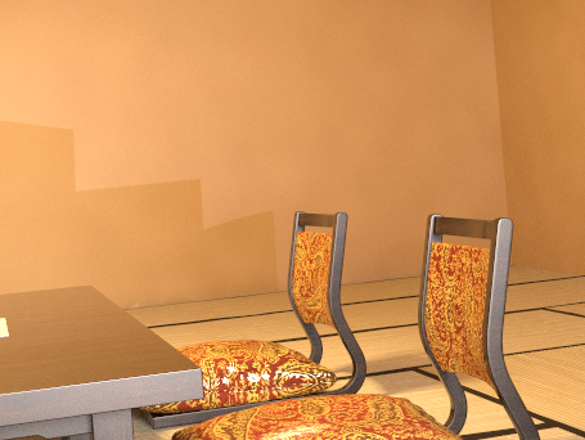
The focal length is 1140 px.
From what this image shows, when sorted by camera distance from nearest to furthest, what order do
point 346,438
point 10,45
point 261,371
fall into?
point 346,438, point 261,371, point 10,45

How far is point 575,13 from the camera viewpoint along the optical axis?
6.01m

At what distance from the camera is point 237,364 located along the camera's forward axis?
3.23 metres

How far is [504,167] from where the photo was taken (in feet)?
23.1

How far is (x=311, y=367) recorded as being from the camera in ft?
10.7

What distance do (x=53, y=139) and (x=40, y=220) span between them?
450 mm

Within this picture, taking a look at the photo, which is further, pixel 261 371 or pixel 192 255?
pixel 192 255

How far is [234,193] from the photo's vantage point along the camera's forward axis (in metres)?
6.59

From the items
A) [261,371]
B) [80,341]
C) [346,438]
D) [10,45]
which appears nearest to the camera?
[346,438]

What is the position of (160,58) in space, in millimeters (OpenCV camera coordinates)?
(-750, -917, 6470)

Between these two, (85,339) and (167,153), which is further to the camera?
(167,153)

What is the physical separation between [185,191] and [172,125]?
0.38 m

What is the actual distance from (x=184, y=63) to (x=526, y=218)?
2226 mm

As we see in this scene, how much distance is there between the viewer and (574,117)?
6.14 m

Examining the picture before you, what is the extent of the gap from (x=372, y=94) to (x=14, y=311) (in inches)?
158

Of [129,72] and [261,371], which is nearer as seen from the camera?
[261,371]

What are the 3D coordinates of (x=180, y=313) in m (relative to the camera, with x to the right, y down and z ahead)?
(-0.58, 0.48, 5.99)

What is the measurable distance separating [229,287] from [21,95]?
1579mm

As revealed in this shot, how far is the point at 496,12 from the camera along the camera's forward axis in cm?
692

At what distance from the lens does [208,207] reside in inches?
258

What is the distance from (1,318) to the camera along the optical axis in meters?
2.97

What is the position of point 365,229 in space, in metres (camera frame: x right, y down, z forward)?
(0.44, 0.06, 6.81)

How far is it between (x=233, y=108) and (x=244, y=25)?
0.49 meters
